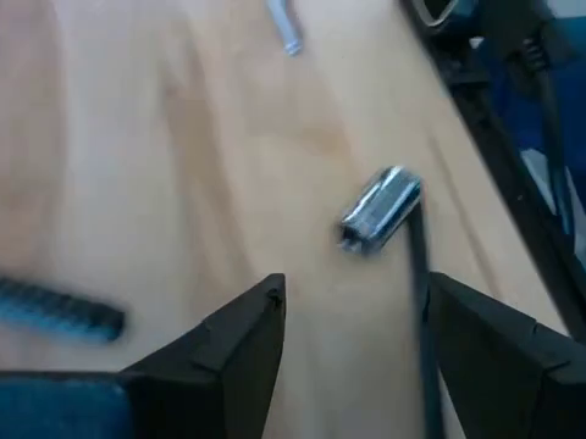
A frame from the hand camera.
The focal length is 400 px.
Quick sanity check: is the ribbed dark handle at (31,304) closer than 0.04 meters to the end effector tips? no
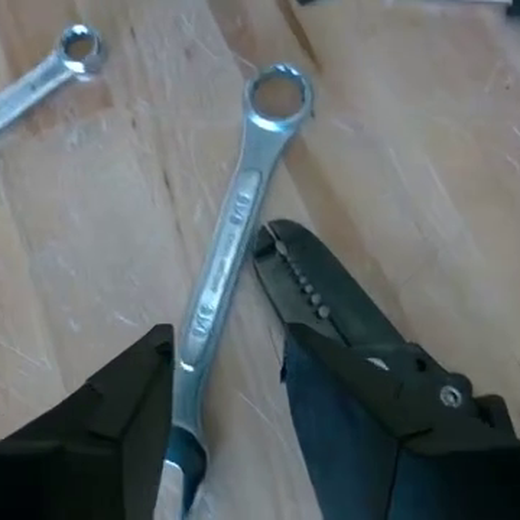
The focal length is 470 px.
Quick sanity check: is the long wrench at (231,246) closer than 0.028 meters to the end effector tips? no
